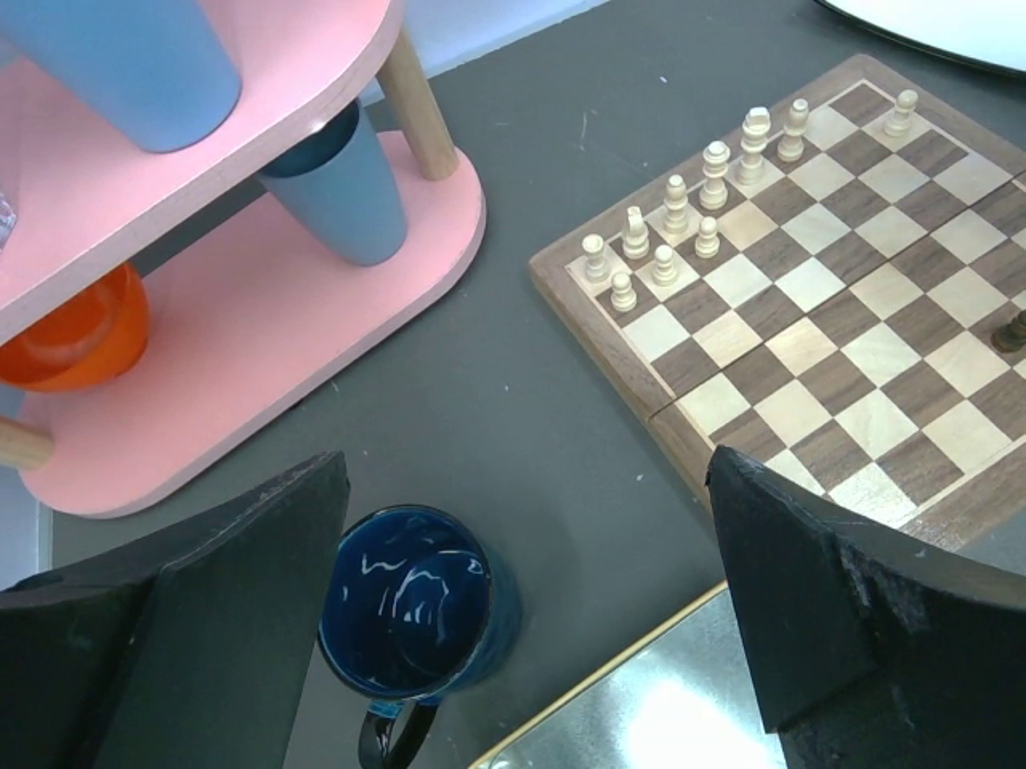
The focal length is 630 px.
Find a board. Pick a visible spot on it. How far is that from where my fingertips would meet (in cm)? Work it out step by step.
Where the fingertips would meet: pixel (525, 466), depth: about 14.9 cm
Board: pixel (821, 348), depth: about 35.9 cm
Forward = object depth - fingertip depth = 35.9 - 14.9 = 21.0 cm
Right of the fingertips: about 17.2 cm
Down from the fingertips: about -4.1 cm
Straight-line distance = sqrt(forward^2 + right^2 + down^2) = sqrt(21.0^2 + 17.2^2 + (-4.1)^2) = 27.5 cm
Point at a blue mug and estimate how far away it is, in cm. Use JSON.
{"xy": [422, 607], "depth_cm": 35.9}
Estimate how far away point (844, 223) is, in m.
0.39
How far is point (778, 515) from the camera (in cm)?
10.6
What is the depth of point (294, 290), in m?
0.46
